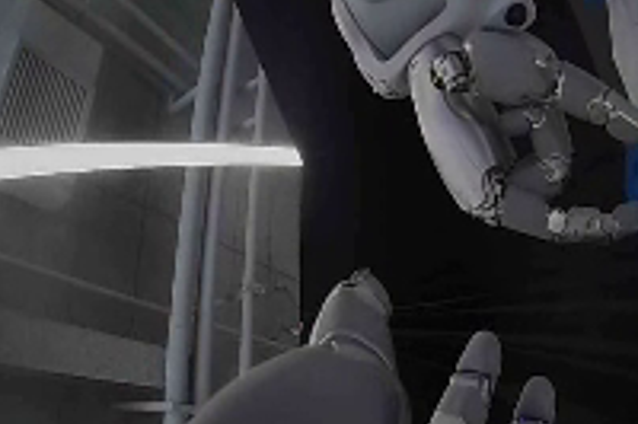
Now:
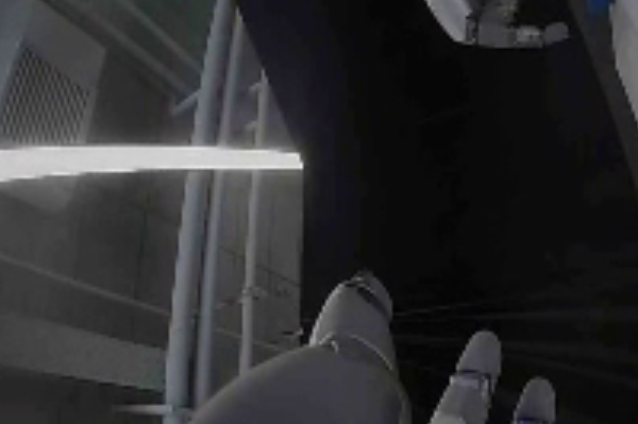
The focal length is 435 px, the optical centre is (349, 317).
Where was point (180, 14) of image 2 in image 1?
[177, 10]
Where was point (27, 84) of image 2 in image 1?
[24, 83]
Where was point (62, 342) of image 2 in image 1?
[61, 340]
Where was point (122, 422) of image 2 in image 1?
[123, 419]
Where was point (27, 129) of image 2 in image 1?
[24, 128]
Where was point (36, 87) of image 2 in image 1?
[33, 86]
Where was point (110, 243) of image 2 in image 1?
[108, 241]
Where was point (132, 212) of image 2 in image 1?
[131, 209]
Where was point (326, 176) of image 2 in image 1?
[325, 173]
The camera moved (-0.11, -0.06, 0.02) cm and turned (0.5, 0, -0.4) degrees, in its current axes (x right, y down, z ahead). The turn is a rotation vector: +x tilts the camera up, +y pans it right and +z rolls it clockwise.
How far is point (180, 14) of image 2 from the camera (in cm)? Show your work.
Same point in image 1: (177, 10)
Lens distortion: too large to triangulate
Depth by eye ~ 284.8 cm
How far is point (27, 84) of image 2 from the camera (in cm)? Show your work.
Same point in image 1: (24, 83)
Lens distortion: too large to triangulate
Depth by eye ~ 194.2 cm
